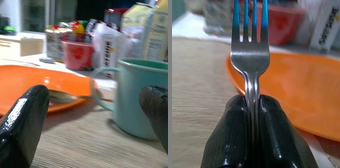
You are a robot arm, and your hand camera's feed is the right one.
**Could you tell me how far apart the spot at pixel (319, 16) and the fork @ (251, 49) really are in cm? Tell me briefly.**
Roughly 33.6cm in a straight line.

**The spot at pixel (189, 93): less than 40cm from camera? Answer yes or no.**
yes

**For this image, determine the depth of the spot at pixel (300, 68). (Unit: cm) Answer in a sentence.**
Its depth is about 29.6cm.

**Estimate the extra distance from the camera to the spot at pixel (291, 2) compared with the spot at pixel (319, 16). (Unit: cm) Tell me briefly.**
6.6cm, approximately.

**The spot at pixel (237, 88) — depth in cm? Tell me briefly.**
Looks like 21.6cm.

**What's the camera's distance to the fork @ (251, 49) in cm? Answer in a sentence.**
The depth is 12.3cm.

